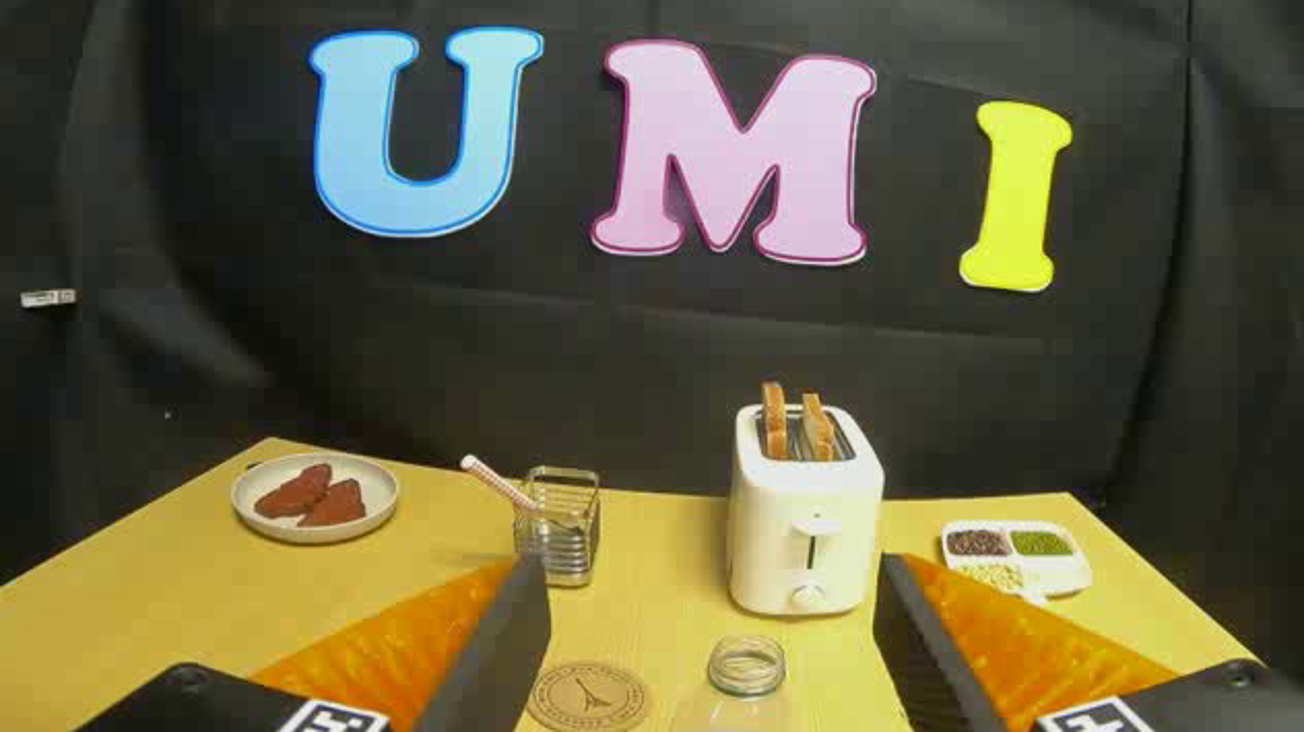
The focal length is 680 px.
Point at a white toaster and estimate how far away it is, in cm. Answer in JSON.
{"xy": [805, 502], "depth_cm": 50.7}
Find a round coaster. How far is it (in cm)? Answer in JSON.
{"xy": [587, 702], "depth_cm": 39.6}
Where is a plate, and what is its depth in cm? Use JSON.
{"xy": [265, 475], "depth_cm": 63.4}
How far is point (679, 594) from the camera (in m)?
0.569
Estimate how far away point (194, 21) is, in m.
0.699
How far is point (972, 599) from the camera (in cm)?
11.6
